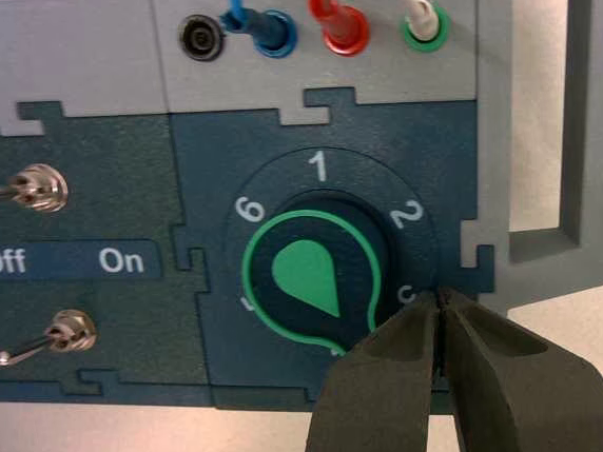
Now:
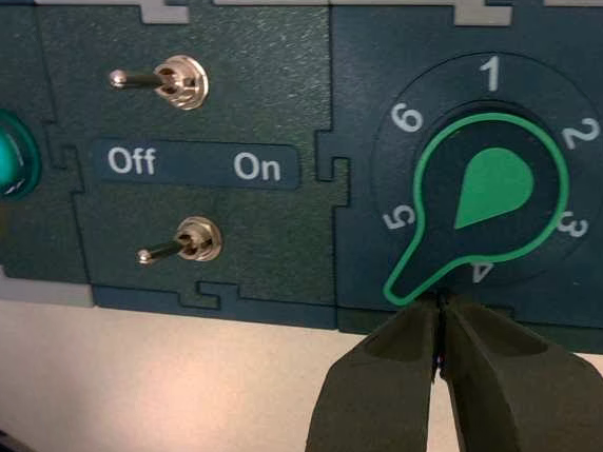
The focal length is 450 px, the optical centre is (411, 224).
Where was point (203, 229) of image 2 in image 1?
[75, 321]
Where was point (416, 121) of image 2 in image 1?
[259, 212]
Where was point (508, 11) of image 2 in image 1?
[326, 110]
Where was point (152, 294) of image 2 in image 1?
[35, 385]
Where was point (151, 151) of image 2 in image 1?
[20, 251]
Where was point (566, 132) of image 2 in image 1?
[394, 214]
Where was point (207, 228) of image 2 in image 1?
[79, 320]
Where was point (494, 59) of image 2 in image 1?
[320, 153]
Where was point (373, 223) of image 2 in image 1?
[233, 306]
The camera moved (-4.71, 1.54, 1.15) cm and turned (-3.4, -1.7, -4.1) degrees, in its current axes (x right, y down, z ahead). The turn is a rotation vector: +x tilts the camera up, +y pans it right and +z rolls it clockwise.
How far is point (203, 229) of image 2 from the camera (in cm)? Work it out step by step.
Match in image 1: (75, 321)
Lens distortion: small
With the camera's turn undone = (75, 321) rotated by (3.4, 1.7, 4.1) degrees = (93, 269)
Parallax in x = 93 - 203 = -110 px
Pixels from centre = 93 - 411 = -318 px
Depth = (focal length * move right - pixels from centre * move ahead) / parallax = (450 * (-4.71) - (-318) * 1.15) / (-110) = (-2119.5 - (-365.7)) / (-110) = -1753.8 / (-110) = 15.9 cm
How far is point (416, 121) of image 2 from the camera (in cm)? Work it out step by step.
Match in image 1: (259, 212)
Lens distortion: small
With the camera's turn undone = (259, 212) rotated by (3.4, 1.7, 4.1) degrees = (275, 175)
Parallax in x = 275 - 416 = -141 px
Pixels from centre = 275 - 411 = -136 px
Depth = (focal length * move right - pixels from centre * move ahead) / parallax = (450 * (-4.71) - (-136) * 1.15) / (-141) = (-2119.5 - (-156.4)) / (-141) = -1963.1 / (-141) = 13.9 cm
